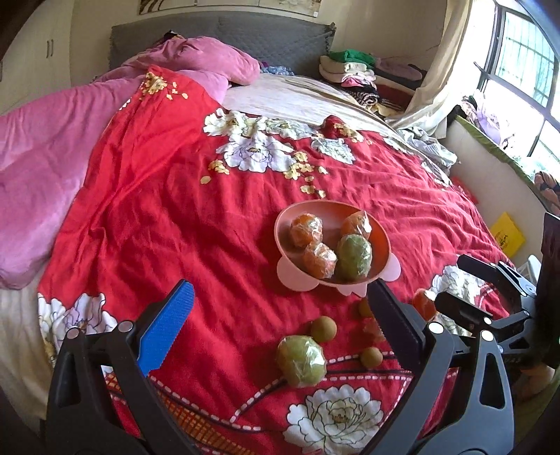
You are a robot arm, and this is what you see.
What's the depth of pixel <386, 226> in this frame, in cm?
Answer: From the viewpoint of this photo, pixel <386, 226> is 30.3 cm away.
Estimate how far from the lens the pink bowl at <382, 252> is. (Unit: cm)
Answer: Along the camera's viewing axis, the pink bowl at <382, 252> is 25.7 cm out.
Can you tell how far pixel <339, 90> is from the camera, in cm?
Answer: Pixel <339, 90> is at a depth of 137.3 cm.
